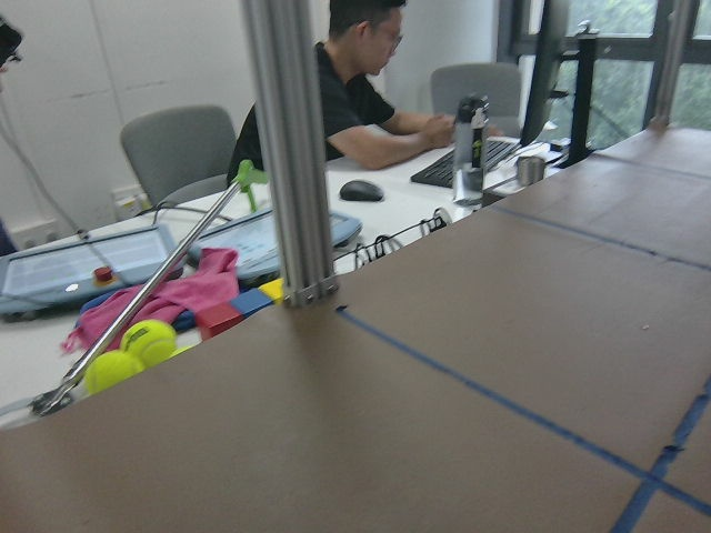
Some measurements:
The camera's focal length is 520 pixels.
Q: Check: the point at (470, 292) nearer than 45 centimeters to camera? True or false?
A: false
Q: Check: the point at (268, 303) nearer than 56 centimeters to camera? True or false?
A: false
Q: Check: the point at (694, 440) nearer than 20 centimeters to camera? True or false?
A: false
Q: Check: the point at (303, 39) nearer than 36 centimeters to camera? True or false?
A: false
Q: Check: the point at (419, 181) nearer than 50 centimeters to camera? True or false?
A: false
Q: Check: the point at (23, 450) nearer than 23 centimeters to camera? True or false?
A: false
